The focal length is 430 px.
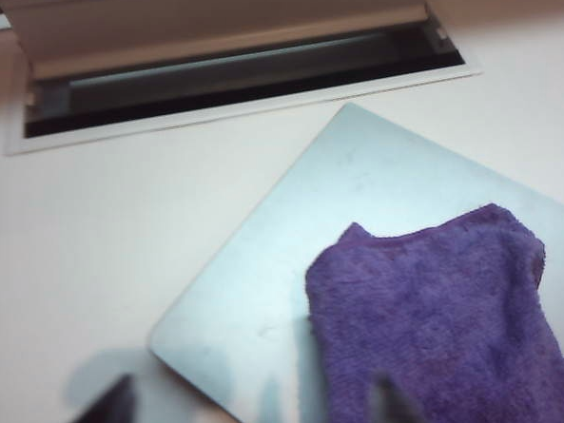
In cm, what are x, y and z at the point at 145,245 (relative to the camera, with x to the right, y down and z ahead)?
(-9.5, 2.4, 30.4)

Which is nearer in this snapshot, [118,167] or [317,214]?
[317,214]

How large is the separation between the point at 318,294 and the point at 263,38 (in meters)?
0.303

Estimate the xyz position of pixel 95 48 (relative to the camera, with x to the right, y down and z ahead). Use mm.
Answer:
(-172, -150, 408)

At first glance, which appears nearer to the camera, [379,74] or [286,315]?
[286,315]

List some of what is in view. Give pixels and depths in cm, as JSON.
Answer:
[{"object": "rag", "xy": [439, 319], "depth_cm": 20.1}]

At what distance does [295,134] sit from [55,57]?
0.768 feet

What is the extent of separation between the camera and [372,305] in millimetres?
199

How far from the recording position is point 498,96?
37.3cm

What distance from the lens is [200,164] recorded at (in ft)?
1.118

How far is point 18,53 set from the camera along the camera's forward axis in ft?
1.365

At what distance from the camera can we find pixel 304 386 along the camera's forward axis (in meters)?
0.232

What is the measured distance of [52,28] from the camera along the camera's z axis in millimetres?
380

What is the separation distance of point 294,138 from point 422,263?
6.64 inches

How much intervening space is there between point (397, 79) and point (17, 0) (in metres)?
0.319

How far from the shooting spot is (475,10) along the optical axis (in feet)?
1.433

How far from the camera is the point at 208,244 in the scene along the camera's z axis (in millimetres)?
302

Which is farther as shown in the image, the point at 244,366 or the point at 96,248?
the point at 96,248
